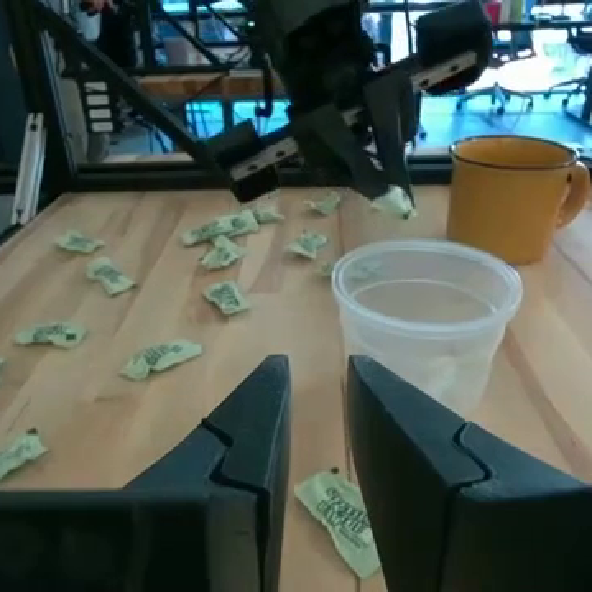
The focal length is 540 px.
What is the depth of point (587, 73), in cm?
397.4
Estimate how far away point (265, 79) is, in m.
1.501
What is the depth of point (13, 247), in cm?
57.7
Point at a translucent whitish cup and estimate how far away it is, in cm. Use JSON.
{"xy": [430, 295], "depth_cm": 35.6}
